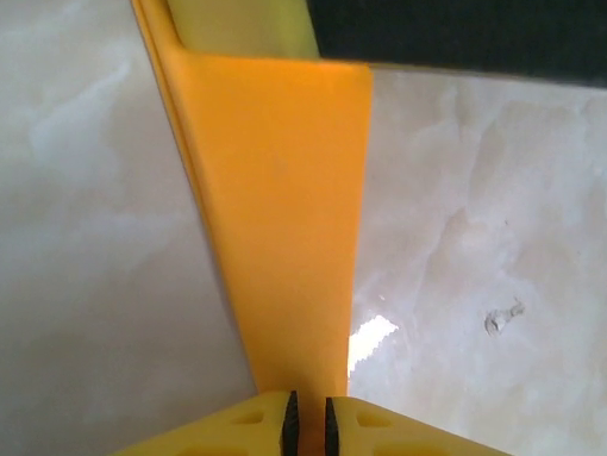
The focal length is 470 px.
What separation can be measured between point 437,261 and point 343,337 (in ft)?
0.100

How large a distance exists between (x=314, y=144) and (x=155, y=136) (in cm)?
3.1

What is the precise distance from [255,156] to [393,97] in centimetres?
3.7

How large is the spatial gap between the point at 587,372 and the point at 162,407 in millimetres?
119

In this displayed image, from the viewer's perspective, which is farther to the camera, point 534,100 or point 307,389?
point 534,100

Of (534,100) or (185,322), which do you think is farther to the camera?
(534,100)

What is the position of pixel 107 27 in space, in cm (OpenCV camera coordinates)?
(-3.4, -3.5, 8.3)

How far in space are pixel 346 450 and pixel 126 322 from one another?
44 mm

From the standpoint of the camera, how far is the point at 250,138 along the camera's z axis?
89 mm

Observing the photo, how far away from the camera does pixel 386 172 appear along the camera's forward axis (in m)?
0.105

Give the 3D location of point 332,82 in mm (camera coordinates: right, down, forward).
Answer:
(6, -30, 97)

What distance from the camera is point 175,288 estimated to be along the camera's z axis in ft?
0.284

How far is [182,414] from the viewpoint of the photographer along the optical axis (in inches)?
3.40

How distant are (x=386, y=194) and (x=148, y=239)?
0.170 ft

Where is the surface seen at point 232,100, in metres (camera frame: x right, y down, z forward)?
(-0.013, -0.024, 0.088)

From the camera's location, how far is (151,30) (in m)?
0.085

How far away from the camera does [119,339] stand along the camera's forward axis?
0.082 metres

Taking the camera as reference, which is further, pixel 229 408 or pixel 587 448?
pixel 587 448

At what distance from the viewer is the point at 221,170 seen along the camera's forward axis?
8.7cm

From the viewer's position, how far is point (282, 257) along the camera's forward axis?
0.301ft

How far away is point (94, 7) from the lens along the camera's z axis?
0.082 metres
